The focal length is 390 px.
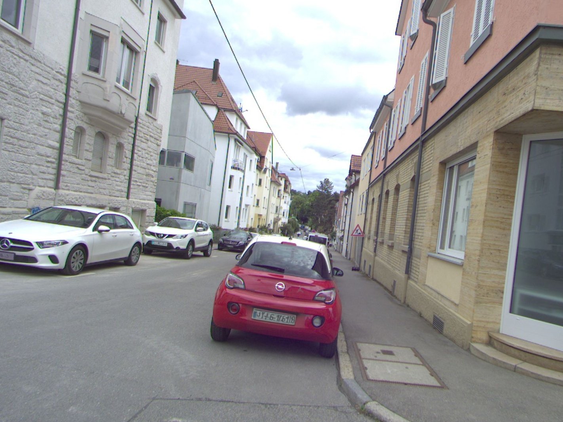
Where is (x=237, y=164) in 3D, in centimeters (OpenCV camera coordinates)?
(-485, -502, 4471)

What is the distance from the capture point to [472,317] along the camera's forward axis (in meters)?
5.59

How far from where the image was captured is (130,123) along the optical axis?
16867 millimetres

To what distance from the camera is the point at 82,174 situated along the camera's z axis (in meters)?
15.0

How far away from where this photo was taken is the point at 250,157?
168ft

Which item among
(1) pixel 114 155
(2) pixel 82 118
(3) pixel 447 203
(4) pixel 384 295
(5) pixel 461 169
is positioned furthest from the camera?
(1) pixel 114 155

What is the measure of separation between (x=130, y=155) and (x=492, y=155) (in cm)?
1603

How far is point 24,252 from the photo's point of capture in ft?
26.0

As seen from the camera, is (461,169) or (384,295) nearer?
(461,169)

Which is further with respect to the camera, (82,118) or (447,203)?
(82,118)

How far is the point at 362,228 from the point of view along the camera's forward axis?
25552mm

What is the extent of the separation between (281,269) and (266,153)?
59.1m

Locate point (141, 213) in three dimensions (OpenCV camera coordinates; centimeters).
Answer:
(-690, 15, 2021)

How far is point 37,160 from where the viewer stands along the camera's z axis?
42.1ft

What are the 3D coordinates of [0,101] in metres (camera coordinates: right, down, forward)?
(-7.48, -2.81, 11.37)

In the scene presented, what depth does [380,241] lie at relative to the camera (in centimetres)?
1576

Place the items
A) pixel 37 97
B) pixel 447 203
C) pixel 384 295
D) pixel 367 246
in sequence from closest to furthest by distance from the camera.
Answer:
pixel 447 203, pixel 384 295, pixel 37 97, pixel 367 246

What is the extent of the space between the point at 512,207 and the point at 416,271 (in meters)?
4.27

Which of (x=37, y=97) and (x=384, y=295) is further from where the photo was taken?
(x=37, y=97)

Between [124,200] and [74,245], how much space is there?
32.6 ft

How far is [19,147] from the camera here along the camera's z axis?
477 inches

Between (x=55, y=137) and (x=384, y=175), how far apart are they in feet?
40.8

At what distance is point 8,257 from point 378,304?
314 inches
